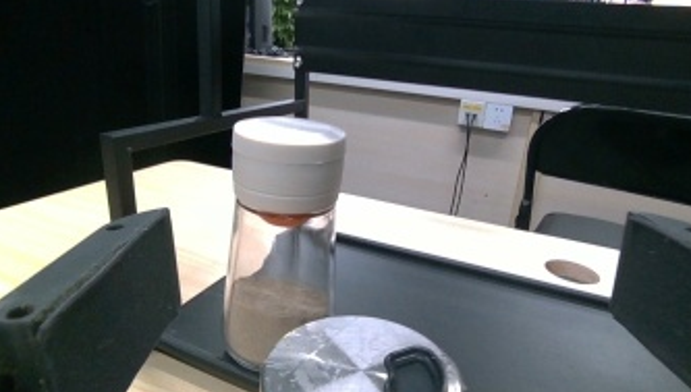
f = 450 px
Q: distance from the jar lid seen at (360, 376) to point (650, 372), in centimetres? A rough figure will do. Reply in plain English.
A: The estimated distance from point (650, 372) to the jar lid seen at (360, 376) is 27 centimeters.
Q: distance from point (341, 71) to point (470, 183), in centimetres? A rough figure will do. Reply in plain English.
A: The estimated distance from point (470, 183) to point (341, 71) is 136 centimeters.
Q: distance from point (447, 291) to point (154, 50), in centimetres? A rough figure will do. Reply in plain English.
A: The estimated distance from point (154, 50) to point (447, 291) is 156 centimeters.
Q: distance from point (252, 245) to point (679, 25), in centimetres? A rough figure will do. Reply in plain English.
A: The estimated distance from point (679, 25) to point (252, 245) is 30 centimeters.
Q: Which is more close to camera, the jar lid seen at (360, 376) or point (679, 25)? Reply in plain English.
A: Of the jar lid seen at (360, 376) and point (679, 25), the camera is closer to the jar lid seen at (360, 376).
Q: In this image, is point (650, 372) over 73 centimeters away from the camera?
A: no
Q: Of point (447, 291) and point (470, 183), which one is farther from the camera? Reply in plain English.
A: Of the pair point (470, 183) and point (447, 291), the one farther out is point (470, 183).
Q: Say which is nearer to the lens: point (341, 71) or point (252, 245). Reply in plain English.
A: The nearer to the camera, of point (341, 71) and point (252, 245), is point (252, 245).
